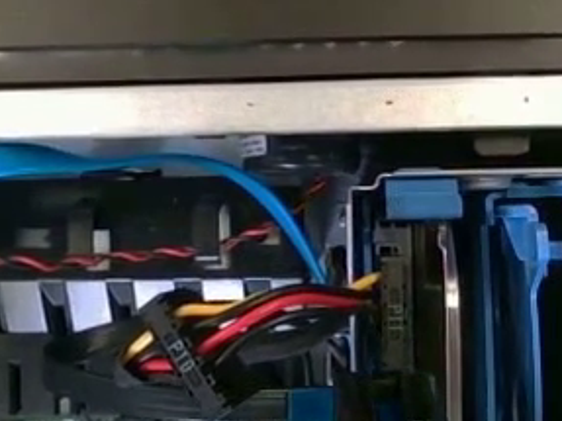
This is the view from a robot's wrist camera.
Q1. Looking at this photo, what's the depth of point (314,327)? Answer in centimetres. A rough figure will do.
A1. 18

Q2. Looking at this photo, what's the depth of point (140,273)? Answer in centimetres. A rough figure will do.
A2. 23

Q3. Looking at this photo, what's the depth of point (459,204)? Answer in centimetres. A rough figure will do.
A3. 17

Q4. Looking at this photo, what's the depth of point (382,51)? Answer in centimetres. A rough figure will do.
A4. 16

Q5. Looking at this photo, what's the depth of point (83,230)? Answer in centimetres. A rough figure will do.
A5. 23

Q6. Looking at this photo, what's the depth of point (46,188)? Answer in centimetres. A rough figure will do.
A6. 24

